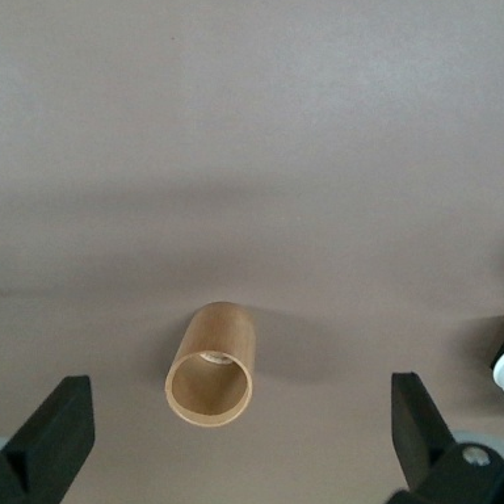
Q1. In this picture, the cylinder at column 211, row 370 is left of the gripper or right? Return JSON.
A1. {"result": "left"}

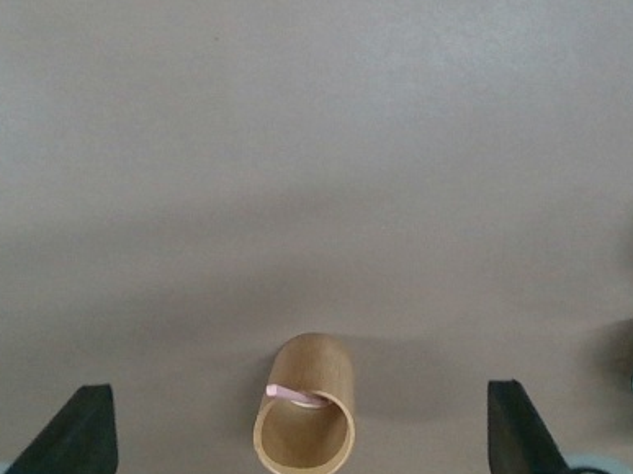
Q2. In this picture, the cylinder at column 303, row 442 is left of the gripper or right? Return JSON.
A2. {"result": "left"}

